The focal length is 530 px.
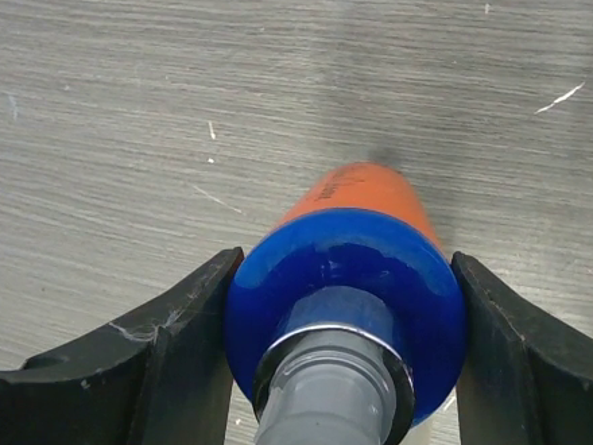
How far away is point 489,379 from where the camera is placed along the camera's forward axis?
93 millimetres

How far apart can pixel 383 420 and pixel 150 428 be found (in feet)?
0.131

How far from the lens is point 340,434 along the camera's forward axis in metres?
0.081

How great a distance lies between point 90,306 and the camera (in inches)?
14.39

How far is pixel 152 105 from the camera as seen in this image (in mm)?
316

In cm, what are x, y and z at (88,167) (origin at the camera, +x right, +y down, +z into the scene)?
(-12.9, -3.4, 34.2)

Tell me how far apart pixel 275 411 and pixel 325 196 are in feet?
0.248

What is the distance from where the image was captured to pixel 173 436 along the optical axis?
0.092 metres

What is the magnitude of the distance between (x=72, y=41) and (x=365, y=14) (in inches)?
7.12

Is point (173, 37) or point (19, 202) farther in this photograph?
point (19, 202)

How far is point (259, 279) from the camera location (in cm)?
11.8

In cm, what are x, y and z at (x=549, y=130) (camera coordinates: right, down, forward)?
(12.2, -4.5, 24.4)

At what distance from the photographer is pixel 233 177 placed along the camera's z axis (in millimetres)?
308

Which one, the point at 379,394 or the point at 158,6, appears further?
the point at 158,6

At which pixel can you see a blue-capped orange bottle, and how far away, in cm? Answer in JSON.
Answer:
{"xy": [349, 312], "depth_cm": 10.5}

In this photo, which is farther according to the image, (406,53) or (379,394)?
(406,53)

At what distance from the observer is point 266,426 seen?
0.288 feet

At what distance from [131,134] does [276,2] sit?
11.9 cm
